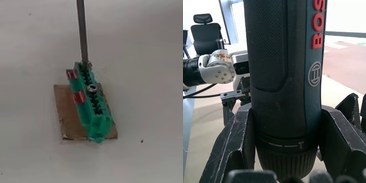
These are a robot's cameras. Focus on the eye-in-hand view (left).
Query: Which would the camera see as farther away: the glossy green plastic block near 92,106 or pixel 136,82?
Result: Looks like pixel 136,82.
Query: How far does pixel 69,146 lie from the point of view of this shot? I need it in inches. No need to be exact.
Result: Estimated at 7 in.
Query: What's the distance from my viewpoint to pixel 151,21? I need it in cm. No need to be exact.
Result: Its depth is about 25 cm.
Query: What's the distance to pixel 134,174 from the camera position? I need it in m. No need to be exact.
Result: It's about 0.16 m away.
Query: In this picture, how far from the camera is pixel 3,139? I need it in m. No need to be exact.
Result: That's 0.17 m.
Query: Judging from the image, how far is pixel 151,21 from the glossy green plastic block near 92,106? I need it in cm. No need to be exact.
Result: Approximately 11 cm.
